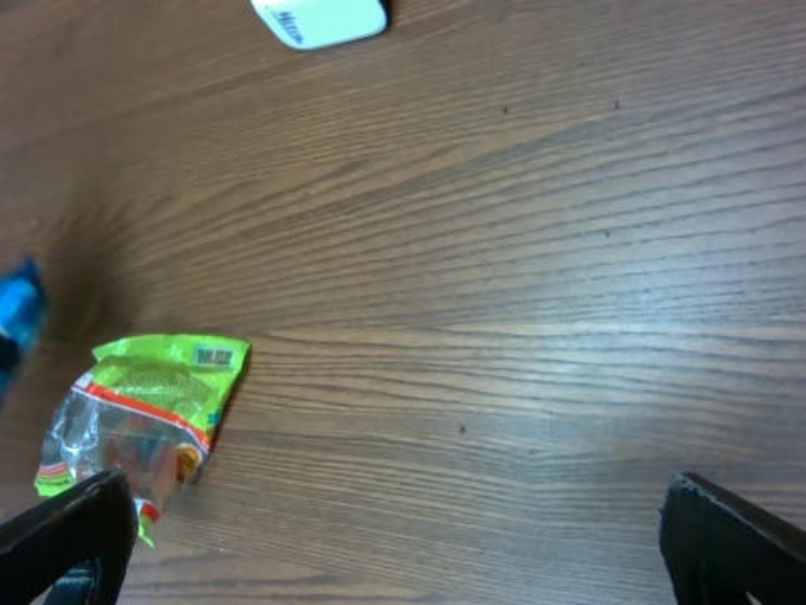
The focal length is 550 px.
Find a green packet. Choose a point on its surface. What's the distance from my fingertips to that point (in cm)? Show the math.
Where the fingertips would meet: at (393, 500), depth ≈ 9.5 cm
Green packet: at (136, 419), depth ≈ 38.0 cm
Ahead = object depth − fingertip depth = 38.0 − 9.5 = 28.5 cm
Right of the fingertips ≈ -18.1 cm
Down from the fingertips ≈ 4.9 cm
Distance = √(ahead² + right² + down²) = √(28.5² + (-18.1)² + 4.9²) = 34.1 cm
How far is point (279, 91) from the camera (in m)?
0.43
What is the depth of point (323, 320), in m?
0.39
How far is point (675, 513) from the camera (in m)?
0.09
